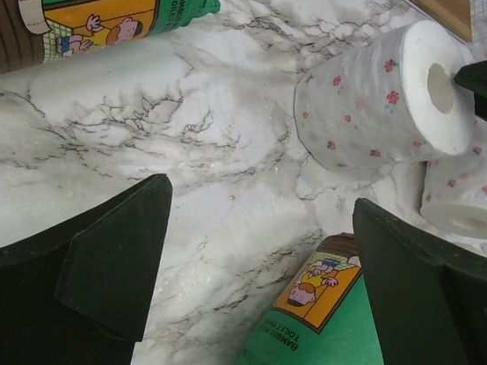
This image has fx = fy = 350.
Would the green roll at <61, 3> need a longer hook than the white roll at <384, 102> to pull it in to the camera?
no
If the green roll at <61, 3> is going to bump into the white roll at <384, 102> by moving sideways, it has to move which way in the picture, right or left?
right
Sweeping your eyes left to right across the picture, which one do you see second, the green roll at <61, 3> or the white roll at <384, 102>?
the white roll
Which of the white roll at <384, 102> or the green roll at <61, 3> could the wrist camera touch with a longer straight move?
the white roll
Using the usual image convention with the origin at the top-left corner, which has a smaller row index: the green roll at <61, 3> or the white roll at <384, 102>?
the green roll
